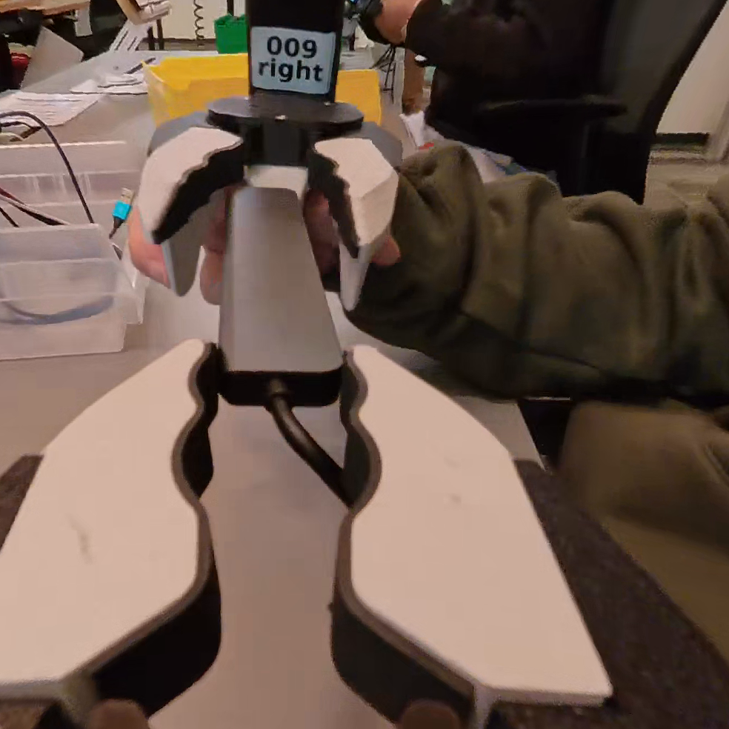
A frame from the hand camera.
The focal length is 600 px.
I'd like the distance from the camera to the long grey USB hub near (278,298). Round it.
6 inches
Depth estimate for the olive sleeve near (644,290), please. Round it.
15 inches
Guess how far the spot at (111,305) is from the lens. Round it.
16 inches
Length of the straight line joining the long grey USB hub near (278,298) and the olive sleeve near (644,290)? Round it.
12 inches
